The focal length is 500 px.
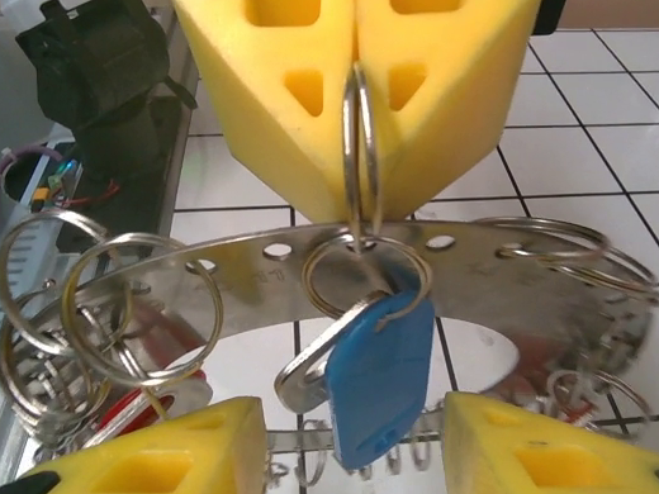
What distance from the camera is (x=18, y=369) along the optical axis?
111 millimetres

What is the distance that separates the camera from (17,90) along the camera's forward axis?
52.7 centimetres

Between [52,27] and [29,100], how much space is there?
0.819 ft

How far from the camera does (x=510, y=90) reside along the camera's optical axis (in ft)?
0.237

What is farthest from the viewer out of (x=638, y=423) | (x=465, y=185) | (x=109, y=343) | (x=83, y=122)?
(x=465, y=185)

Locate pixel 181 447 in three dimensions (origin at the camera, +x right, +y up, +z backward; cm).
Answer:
(-2.1, -2.9, -7.2)

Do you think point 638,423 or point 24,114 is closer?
point 638,423

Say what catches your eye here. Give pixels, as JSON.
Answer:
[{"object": "small split ring", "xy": [361, 137]}, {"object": "blue key", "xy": [382, 365]}, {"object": "keyring", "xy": [230, 270]}]

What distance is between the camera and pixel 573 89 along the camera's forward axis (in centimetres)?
54.8

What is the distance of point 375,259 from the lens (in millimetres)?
89

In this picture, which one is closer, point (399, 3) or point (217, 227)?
point (399, 3)

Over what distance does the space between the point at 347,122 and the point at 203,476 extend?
0.048m

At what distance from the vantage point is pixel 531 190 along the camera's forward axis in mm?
441

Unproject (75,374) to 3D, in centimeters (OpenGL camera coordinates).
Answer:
(-5.5, -2.7, -10.9)

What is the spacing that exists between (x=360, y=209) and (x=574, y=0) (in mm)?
760

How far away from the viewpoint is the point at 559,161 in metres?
0.467

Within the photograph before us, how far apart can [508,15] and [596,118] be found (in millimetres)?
532

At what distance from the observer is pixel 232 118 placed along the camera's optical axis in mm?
76
